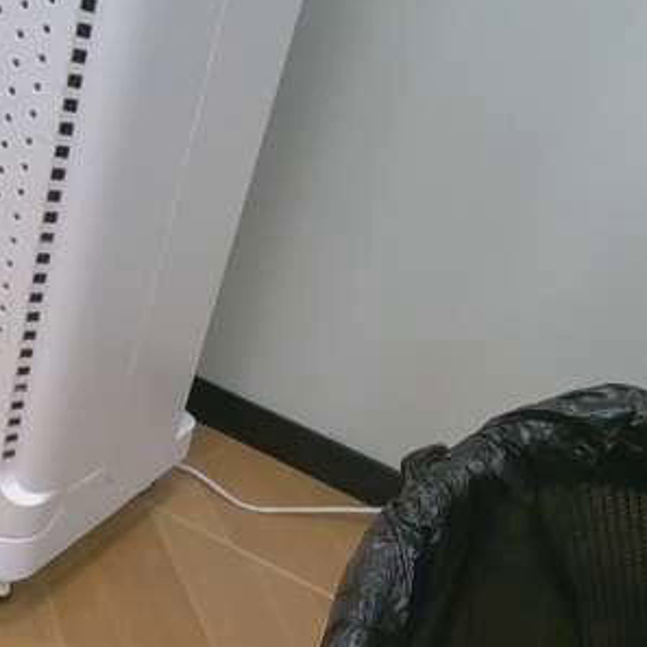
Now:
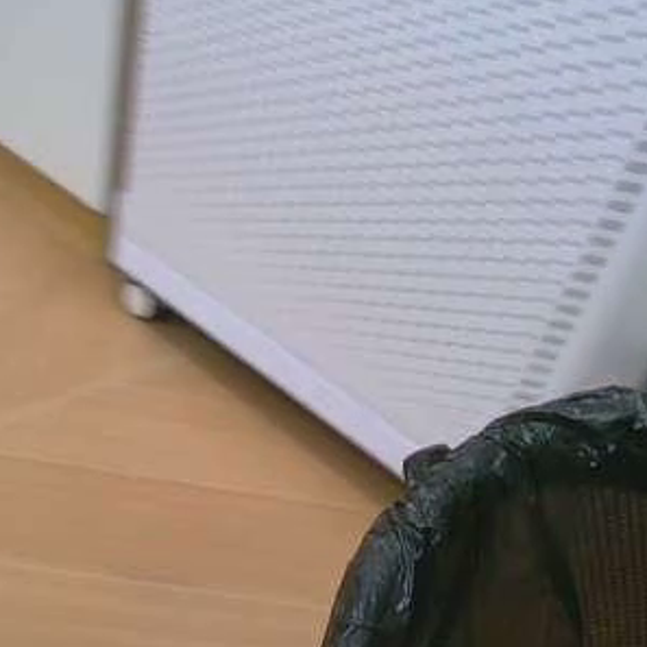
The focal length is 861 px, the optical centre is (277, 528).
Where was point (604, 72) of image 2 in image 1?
[11, 48]
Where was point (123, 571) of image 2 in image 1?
out of view
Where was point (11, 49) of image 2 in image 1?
out of view
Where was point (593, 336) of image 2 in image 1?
[80, 346]
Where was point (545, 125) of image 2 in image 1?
out of view
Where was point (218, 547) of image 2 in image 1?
out of view
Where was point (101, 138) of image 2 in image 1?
out of view
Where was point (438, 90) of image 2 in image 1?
out of view
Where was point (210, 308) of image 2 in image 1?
out of view
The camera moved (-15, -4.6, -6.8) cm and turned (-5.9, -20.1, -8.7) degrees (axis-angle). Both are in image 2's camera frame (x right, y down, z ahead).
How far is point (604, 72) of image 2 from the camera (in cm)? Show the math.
Same point in image 1: (11, 48)
Lens distortion: too large to triangulate
Estimated depth ≈ 56.6 cm
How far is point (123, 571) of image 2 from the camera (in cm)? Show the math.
Same point in image 1: out of view, so can't triangulate
Estimated depth ≈ 75.3 cm
